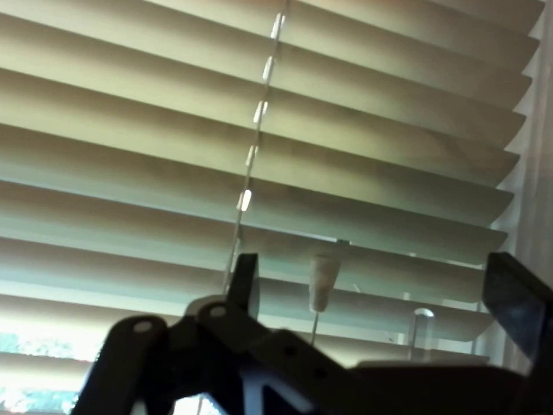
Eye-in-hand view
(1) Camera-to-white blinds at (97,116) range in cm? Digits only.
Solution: 16.9
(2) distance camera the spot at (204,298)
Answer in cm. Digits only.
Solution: 17.3
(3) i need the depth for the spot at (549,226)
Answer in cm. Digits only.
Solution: 20.0
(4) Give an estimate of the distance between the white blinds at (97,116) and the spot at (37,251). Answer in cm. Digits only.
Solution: 5.6
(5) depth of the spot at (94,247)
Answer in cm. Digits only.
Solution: 16.5
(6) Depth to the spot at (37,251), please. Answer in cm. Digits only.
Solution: 16.1
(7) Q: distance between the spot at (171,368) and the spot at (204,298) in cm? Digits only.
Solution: 6.2
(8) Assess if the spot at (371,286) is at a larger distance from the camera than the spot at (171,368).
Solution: Yep.
